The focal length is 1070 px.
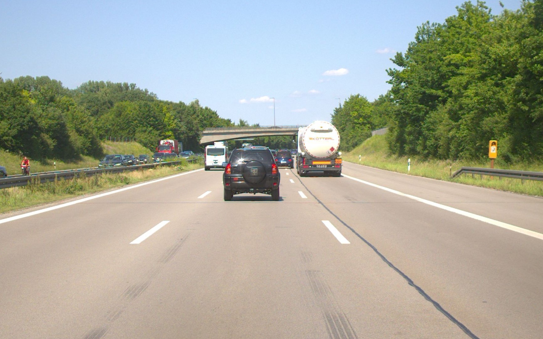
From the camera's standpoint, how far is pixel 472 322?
381 inches

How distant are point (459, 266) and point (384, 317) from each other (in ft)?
15.4

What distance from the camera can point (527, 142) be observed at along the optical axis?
5867 cm

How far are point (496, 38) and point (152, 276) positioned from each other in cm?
5591

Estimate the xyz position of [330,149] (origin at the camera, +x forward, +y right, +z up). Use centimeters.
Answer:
(6391, 355, 121)

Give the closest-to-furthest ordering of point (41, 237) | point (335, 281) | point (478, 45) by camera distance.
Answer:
point (335, 281) < point (41, 237) < point (478, 45)

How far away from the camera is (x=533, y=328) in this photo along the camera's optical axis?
9299 mm

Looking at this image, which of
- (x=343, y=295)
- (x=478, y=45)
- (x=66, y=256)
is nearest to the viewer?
(x=343, y=295)

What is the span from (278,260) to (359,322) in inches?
221

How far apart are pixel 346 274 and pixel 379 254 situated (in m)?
2.69

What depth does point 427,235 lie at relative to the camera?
777 inches

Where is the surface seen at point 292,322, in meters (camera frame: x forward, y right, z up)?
(9.55, 0.19, -1.36)

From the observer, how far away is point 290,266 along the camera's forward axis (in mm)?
14331

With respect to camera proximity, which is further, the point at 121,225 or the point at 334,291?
the point at 121,225

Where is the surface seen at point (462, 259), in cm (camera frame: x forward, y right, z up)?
(1537, 275, -128)

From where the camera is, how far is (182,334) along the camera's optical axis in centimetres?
898

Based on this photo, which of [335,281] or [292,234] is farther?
[292,234]

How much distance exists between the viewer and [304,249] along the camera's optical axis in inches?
663

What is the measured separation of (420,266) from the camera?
14420mm

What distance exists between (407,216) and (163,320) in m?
15.9

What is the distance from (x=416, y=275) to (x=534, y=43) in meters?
46.9

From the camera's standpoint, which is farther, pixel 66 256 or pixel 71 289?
pixel 66 256

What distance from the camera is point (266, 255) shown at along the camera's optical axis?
15887mm
